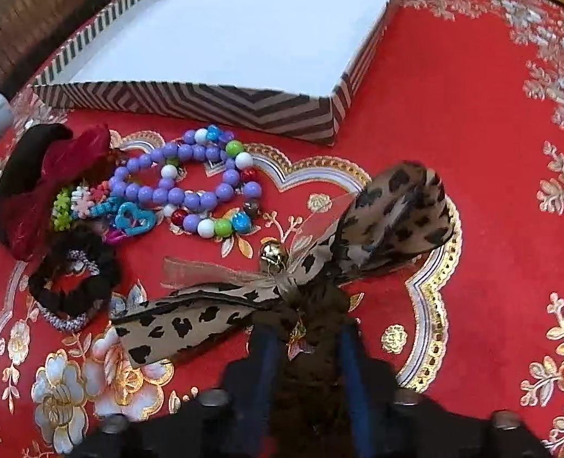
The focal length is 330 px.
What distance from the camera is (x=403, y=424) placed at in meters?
0.067

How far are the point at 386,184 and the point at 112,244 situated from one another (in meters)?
0.153

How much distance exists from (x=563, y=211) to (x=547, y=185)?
1.8 centimetres

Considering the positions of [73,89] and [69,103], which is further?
[69,103]

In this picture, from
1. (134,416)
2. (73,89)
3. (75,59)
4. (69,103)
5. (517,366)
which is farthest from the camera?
(75,59)

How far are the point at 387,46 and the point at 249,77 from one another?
109 mm

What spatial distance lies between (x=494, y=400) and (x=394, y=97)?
0.181 meters

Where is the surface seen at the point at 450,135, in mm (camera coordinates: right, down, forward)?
(98, -57, 173)

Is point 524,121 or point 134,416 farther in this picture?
point 524,121

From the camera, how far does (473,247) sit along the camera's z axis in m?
0.141

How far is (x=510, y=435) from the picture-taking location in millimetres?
54

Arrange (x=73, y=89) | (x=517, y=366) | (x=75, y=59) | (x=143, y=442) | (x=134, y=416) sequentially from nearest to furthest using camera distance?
(x=143, y=442)
(x=517, y=366)
(x=134, y=416)
(x=73, y=89)
(x=75, y=59)

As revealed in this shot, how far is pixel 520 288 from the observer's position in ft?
0.417

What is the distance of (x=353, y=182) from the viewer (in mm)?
169

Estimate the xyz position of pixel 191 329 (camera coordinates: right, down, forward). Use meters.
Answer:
(-0.039, 0.043, 0.135)

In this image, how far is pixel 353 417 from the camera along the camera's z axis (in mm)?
77

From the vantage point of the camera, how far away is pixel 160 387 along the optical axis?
13.9 centimetres

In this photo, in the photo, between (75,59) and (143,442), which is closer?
(143,442)

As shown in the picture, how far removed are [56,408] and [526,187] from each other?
0.300m

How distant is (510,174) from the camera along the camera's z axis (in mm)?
155

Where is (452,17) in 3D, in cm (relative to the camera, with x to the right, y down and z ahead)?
(15.5, -20.3, 23.7)

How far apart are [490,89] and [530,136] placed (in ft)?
0.153

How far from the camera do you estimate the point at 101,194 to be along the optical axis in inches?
7.14
